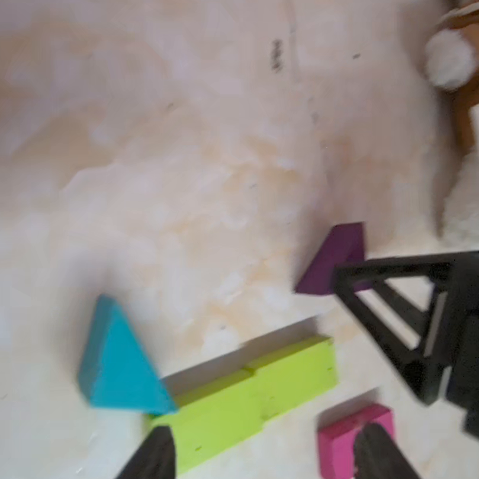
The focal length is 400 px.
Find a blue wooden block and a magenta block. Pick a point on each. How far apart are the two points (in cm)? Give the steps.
Blue wooden block: pixel (118, 377), depth: about 16.7 cm
Magenta block: pixel (335, 436), depth: about 25.2 cm
Difference in the image plane: about 12.4 cm
Depth difference = 25.2 - 16.7 = 8.5 cm
Straight-line distance = sqrt(difference in the image plane^2 + depth difference^2) = sqrt(12.4^2 + 8.5^2) = 15.0 cm
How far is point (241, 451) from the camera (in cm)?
22.9
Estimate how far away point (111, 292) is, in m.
0.196
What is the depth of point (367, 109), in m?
0.314
